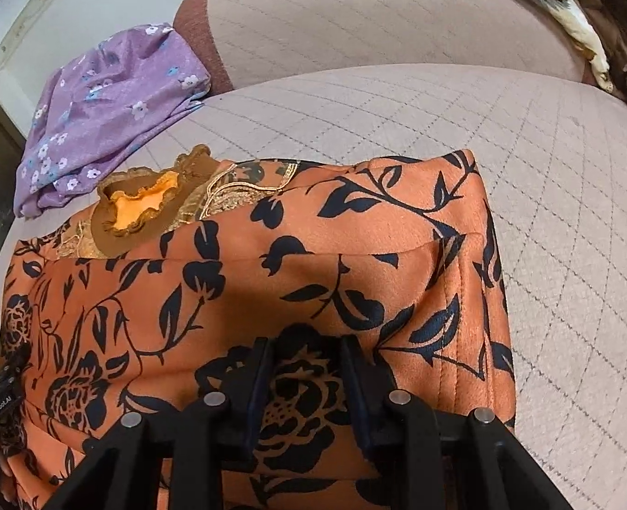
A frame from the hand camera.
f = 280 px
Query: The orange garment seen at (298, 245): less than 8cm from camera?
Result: no
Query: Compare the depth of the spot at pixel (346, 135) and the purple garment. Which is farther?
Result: When the spot at pixel (346, 135) and the purple garment are compared by camera distance, the farther is the purple garment.
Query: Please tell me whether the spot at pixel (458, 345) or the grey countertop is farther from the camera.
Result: The camera can't see the grey countertop from here.
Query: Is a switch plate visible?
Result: no
